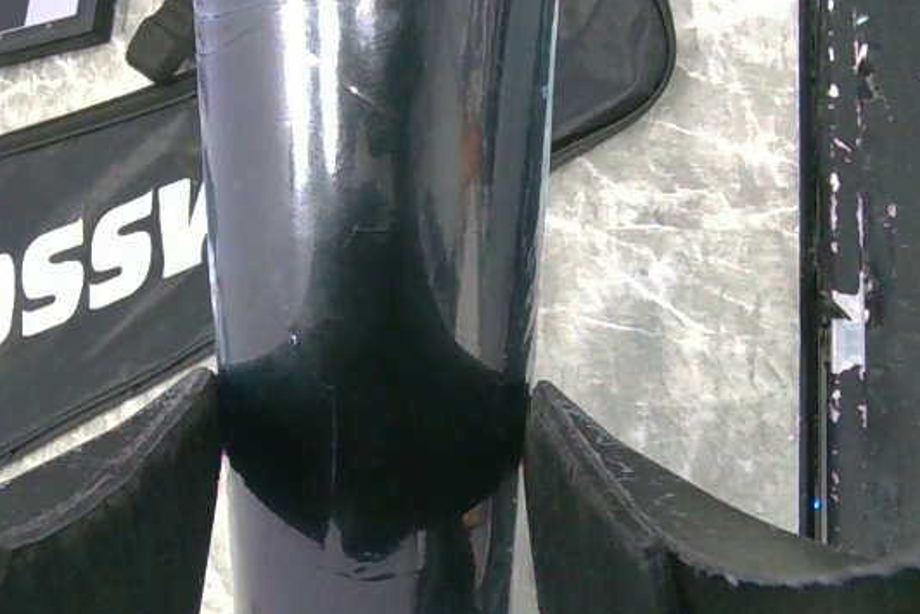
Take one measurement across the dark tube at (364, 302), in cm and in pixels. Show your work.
Real size ≈ 5.6 cm
Edges: (215, 302), (535, 302)
Apparent size = 535 - 215 = 320 px
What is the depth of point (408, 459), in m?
0.126
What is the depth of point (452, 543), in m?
0.133
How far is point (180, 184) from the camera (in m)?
0.373
